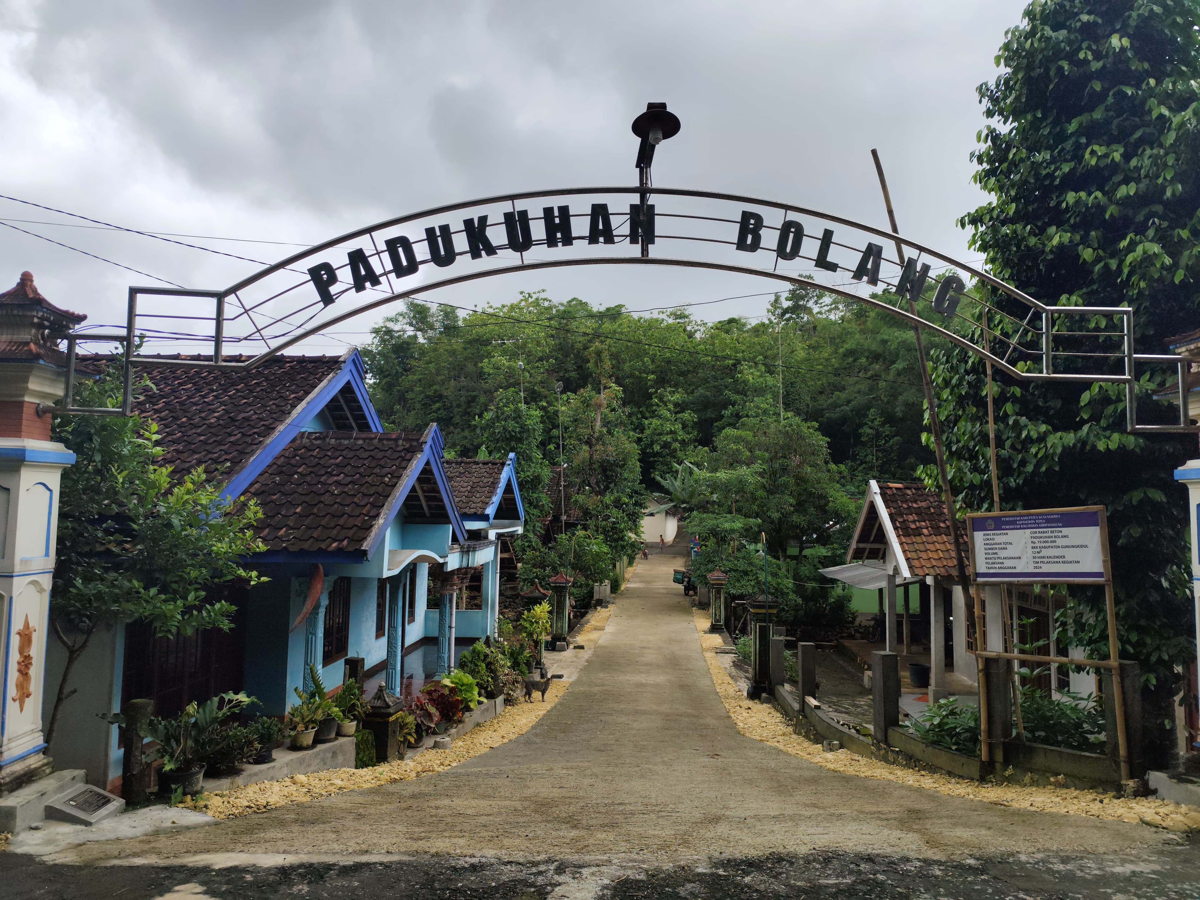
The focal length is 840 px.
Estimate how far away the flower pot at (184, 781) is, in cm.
675.0
